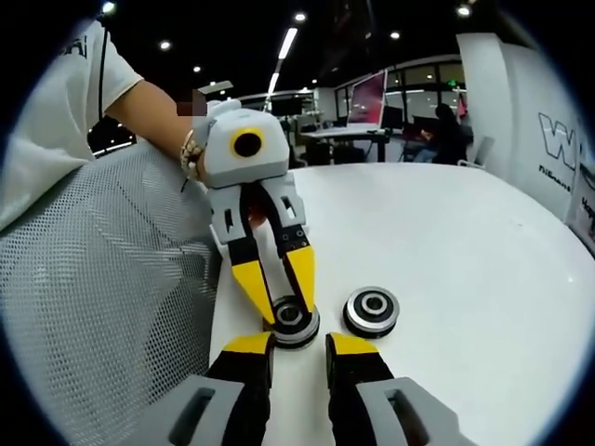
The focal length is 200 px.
point (308, 156) vs point (415, 371) nearer - Point (415, 371)
range to point (272, 250) - 23.9 cm
point (142, 144) range from camera - 18.0 cm
range point (308, 156) to point (142, 144) - 345.4 cm
point (271, 177) depth value - 16.8 cm
